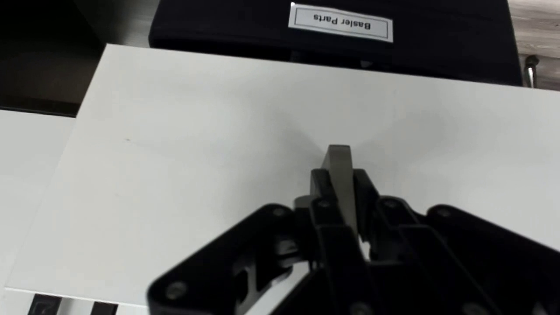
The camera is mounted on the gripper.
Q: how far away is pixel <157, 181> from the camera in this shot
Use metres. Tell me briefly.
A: 0.192 m, roughly.
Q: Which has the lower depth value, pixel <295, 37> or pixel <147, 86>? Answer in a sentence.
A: Pixel <147, 86> is closest.
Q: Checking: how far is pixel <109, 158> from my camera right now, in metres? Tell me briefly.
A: About 0.197 m.
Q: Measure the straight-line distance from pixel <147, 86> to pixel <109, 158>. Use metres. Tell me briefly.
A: Best guess: 0.056 m.
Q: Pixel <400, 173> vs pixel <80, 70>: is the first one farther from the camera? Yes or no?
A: No
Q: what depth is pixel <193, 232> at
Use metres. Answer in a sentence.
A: I'd say 0.179 m.
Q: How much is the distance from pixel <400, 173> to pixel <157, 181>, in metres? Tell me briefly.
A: Around 0.148 m.
